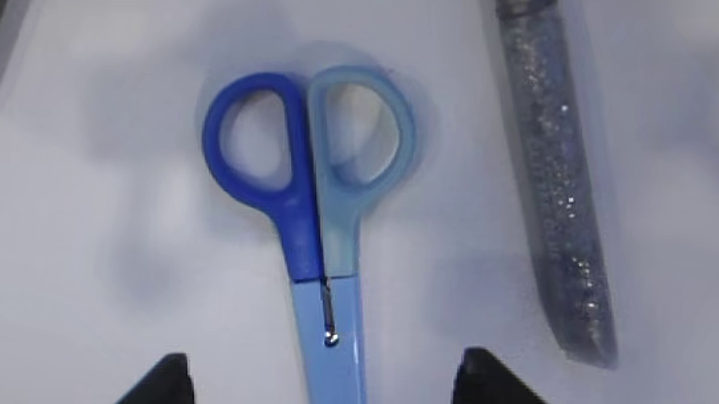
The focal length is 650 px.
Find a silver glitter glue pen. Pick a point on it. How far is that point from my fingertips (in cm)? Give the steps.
Where the fingertips would meet: pixel (320, 369), depth ≈ 12.1 cm
Silver glitter glue pen: pixel (553, 152), depth ≈ 16.1 cm
Ahead = object depth − fingertip depth = 16.1 − 12.1 = 4.0 cm
Right of the fingertips ≈ 5.7 cm
Down from the fingertips ≈ -4.5 cm
Straight-line distance = √(ahead² + right² + down²) = √(4.0² + 5.7² + (-4.5)²) = 8.3 cm
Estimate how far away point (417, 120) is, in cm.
16.8
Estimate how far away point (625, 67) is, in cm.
16.5
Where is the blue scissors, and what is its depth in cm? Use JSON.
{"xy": [318, 258], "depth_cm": 17.3}
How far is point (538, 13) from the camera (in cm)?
15.1
